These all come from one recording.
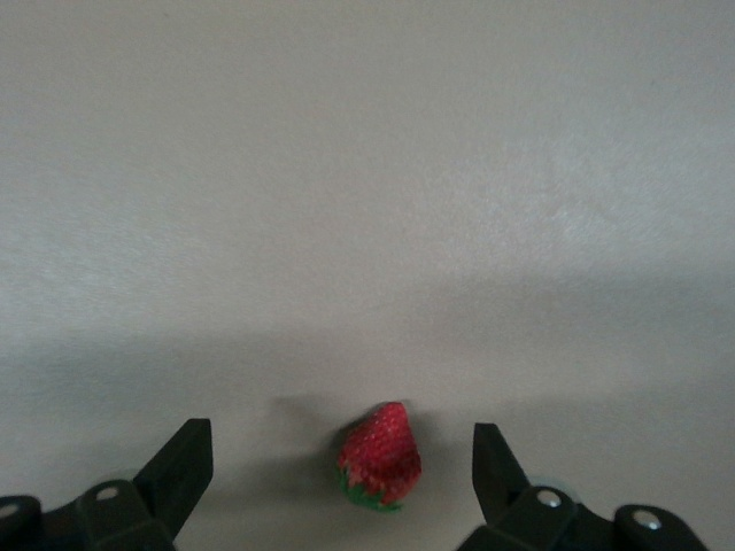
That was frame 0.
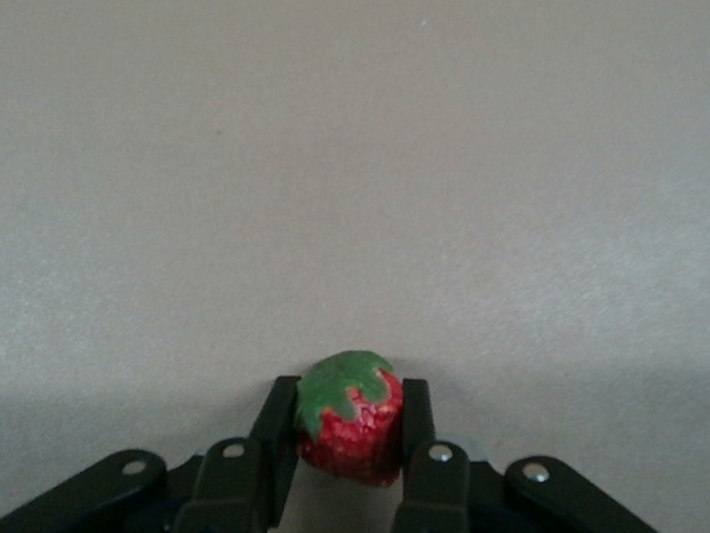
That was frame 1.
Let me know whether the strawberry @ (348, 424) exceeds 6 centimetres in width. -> no
